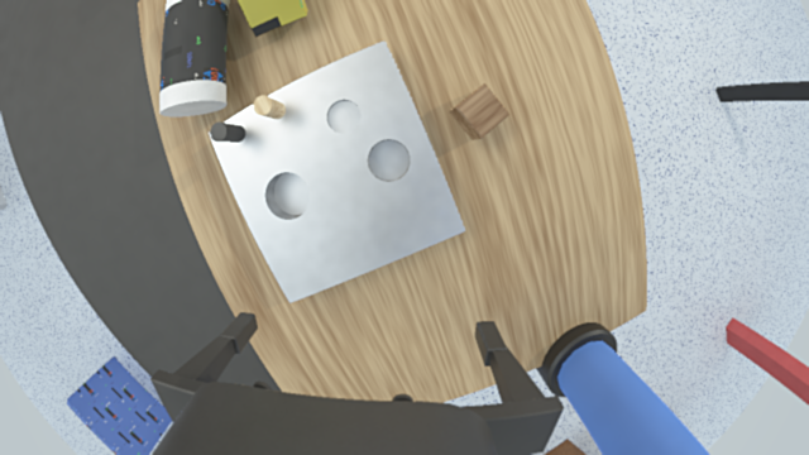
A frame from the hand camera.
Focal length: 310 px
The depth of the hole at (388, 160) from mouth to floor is 1.5 centimetres.
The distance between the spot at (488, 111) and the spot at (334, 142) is 10.8 centimetres.
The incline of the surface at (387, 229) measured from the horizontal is 0°.
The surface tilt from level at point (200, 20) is 42°.
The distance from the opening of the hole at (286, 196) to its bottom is 1.9 centimetres.
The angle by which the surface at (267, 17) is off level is 40°.
